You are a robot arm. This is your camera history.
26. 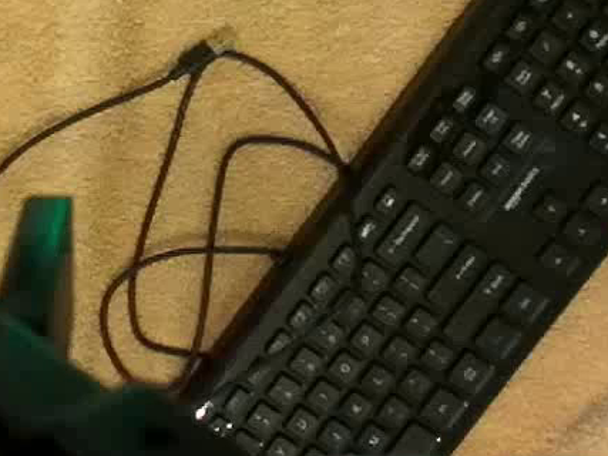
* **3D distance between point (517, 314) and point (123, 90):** 243 millimeters
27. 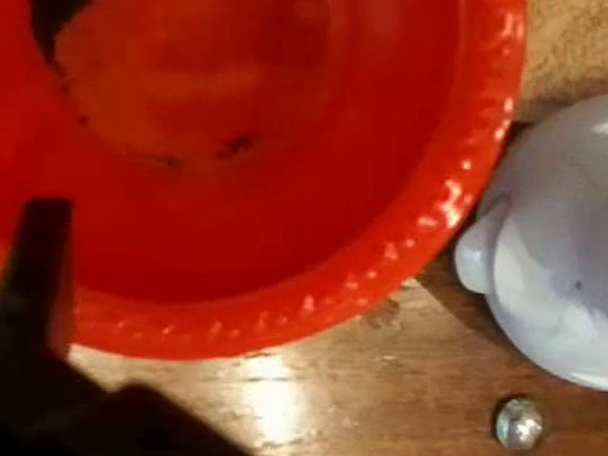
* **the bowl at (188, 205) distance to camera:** 266 millimeters
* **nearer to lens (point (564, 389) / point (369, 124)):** point (369, 124)
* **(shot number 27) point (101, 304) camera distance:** 236 millimeters
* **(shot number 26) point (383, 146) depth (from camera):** 554 millimeters
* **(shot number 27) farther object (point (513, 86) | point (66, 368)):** point (513, 86)
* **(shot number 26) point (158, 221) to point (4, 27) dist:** 132 millimeters
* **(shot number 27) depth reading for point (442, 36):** 233 millimeters
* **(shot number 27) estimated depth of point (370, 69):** 266 millimeters
